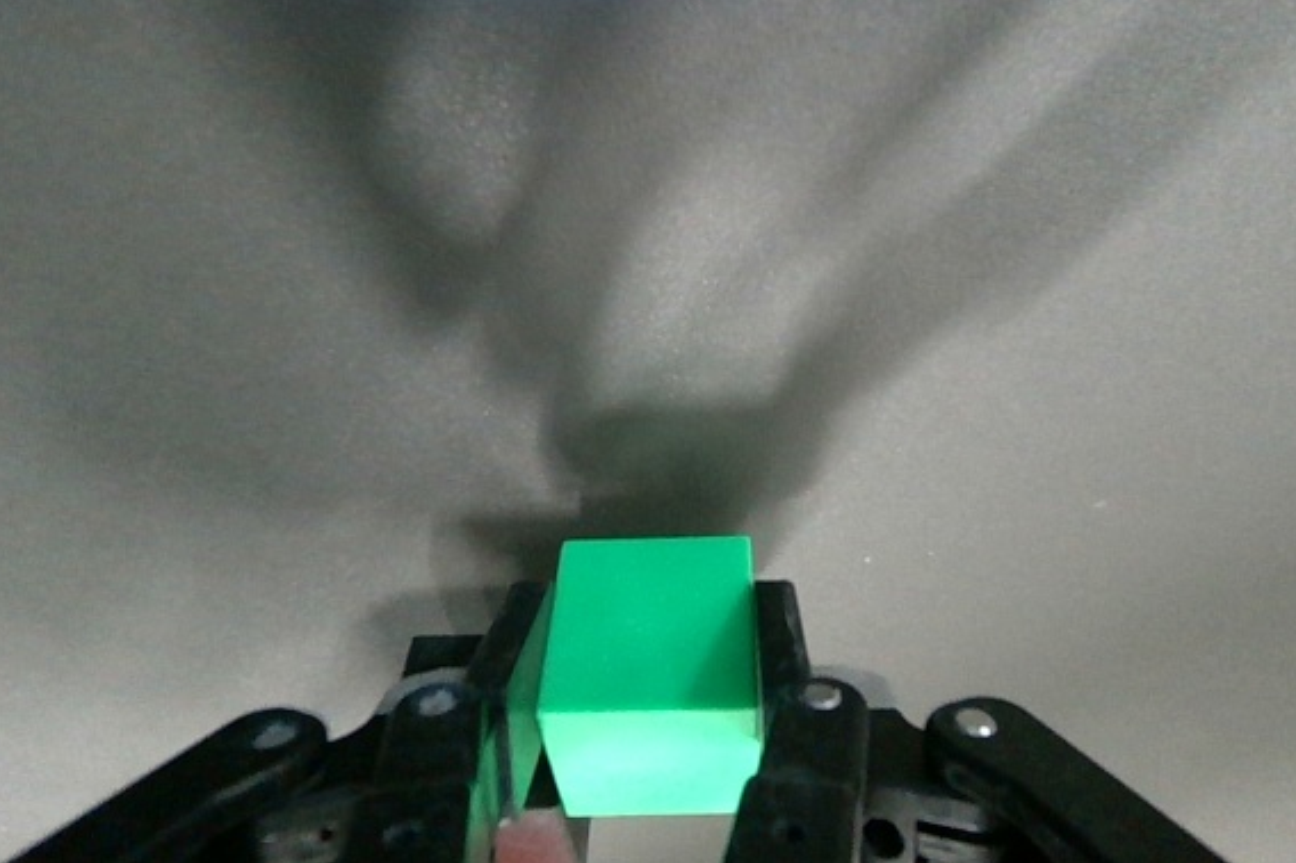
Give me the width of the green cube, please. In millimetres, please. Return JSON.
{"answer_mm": 32}
